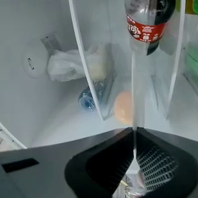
Q: The point at [161, 78] — depth? (in cm)
A: 43.9cm
Q: The point at [119, 92] — depth? (in cm)
A: 45.4cm
Q: The point at [112, 38] — depth? (in cm)
A: 43.2cm
